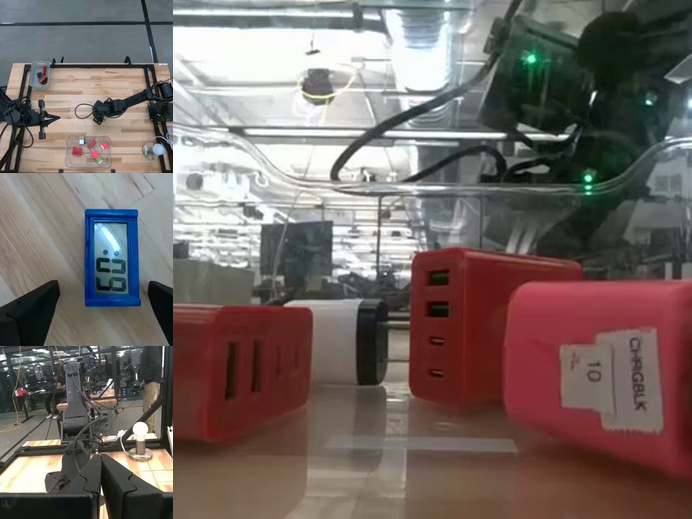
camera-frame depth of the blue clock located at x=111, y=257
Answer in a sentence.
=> I'd say 9.0 centimetres.
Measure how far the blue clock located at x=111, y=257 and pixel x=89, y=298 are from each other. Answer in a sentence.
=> They're about 2.7 centimetres apart.
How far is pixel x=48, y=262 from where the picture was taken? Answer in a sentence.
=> Pixel x=48, y=262 sits about 10.6 centimetres away.
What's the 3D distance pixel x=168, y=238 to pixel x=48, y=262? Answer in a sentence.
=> It comes to 8.6 centimetres.
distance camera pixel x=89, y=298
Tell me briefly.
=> 8.7 centimetres.
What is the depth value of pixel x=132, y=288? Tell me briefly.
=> Approximately 8.8 centimetres.
